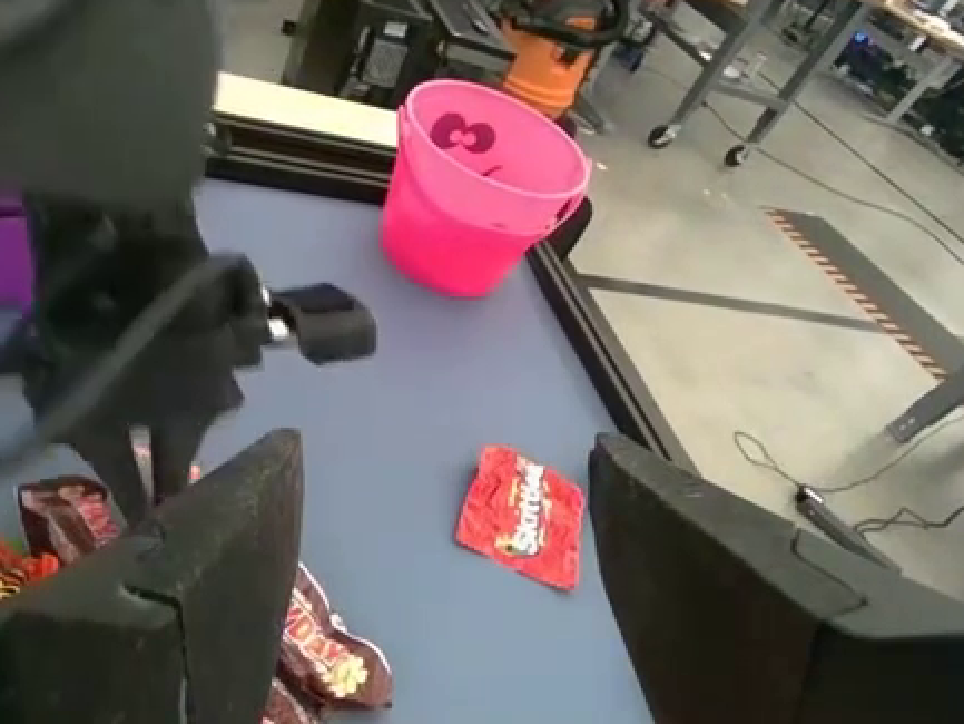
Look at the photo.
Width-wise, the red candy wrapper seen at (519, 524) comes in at 7.2 centimetres.
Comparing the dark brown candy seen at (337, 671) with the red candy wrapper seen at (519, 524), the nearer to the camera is the dark brown candy.
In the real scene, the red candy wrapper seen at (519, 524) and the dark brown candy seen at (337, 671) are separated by 15.3 centimetres, point to point.
